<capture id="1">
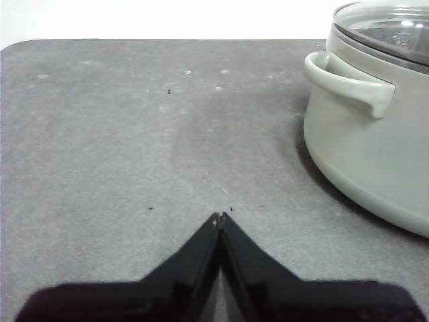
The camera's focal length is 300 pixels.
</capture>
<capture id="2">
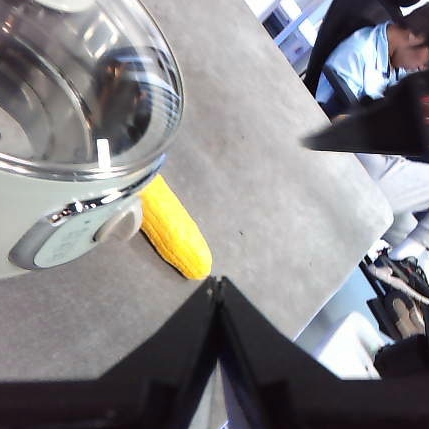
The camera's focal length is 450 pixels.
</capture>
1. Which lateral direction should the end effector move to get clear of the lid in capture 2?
Right.
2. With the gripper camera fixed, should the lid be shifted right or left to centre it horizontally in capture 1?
Left.
